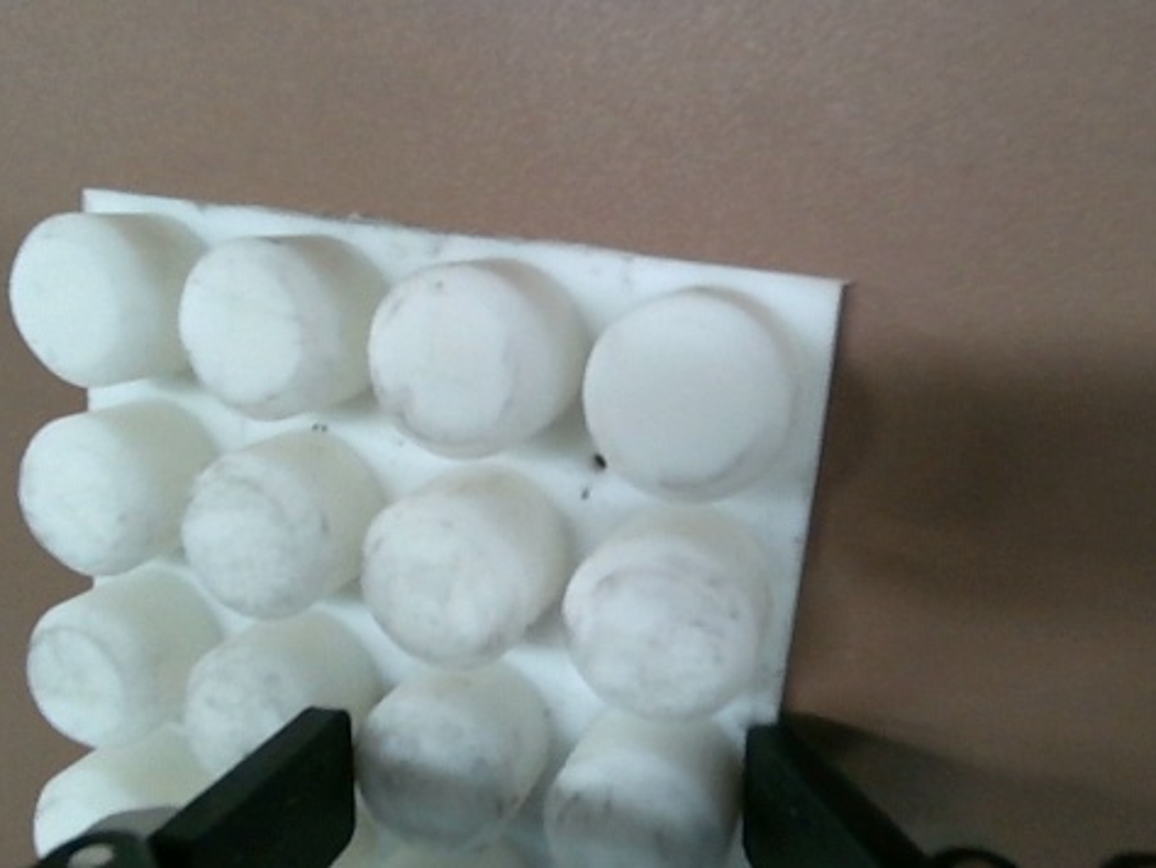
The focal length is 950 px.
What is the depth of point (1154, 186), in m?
0.120
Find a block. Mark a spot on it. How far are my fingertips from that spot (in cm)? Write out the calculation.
Where the fingertips would meet: at (558, 737), depth: about 16.4 cm
Block: at (471, 493), depth: about 14.0 cm
Ahead = object depth - fingertip depth = 14.0 - 16.4 = -2.4 cm
Right of the fingertips: about -1.1 cm
Down from the fingertips: about -4.5 cm
Distance = sqrt(ahead^2 + right^2 + down^2) = sqrt((-2.4)^2 + (-1.1)^2 + (-4.5)^2) = 5.2 cm
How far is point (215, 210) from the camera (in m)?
0.154
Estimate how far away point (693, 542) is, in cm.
13.1
